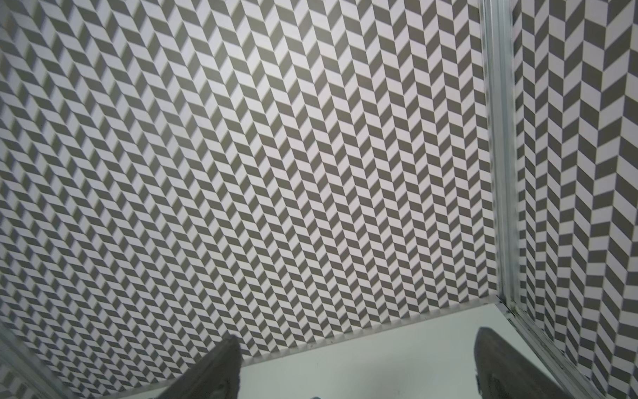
Distance of pixel (236,46) from the lens?
1) 19.8 centimetres
2) 28.7 centimetres
3) 41.8 centimetres
4) 13.6 centimetres
3
What's the spatial distance between pixel (468,228) and pixel (101,250)?
1) 38.8 centimetres
2) 162.2 centimetres
3) 79.3 centimetres
3
how far between pixel (191,186) and pixel (426,259)
1) 51.4 centimetres
2) 36.2 centimetres
1
Which is closer to the camera if you compare pixel (191,186) and pixel (93,264)?
1) pixel (93,264)
2) pixel (191,186)
2
